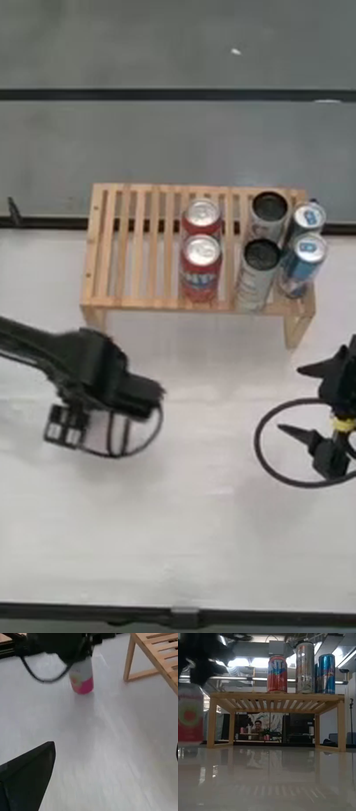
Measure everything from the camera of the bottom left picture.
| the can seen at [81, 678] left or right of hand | left |
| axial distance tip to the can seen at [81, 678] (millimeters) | 364 |
